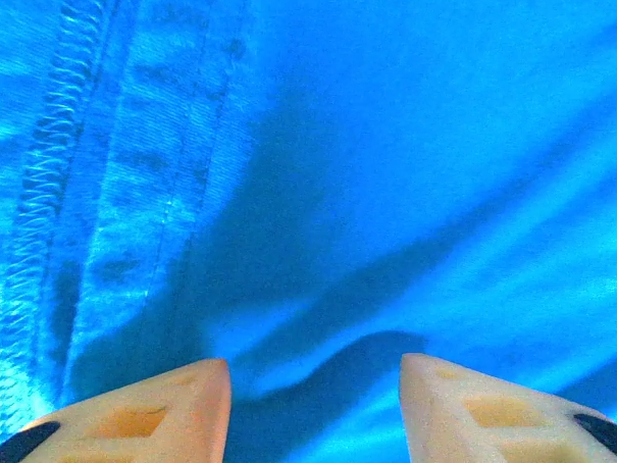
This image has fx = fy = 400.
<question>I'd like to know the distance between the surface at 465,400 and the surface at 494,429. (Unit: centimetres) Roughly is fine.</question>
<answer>1</answer>
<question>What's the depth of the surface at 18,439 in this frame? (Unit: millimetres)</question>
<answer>60</answer>
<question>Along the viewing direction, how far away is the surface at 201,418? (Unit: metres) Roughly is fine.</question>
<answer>0.07</answer>
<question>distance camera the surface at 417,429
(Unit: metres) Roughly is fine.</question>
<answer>0.08</answer>
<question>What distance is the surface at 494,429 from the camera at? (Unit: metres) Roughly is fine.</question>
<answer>0.06</answer>
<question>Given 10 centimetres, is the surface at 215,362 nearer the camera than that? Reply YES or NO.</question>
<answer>YES.</answer>
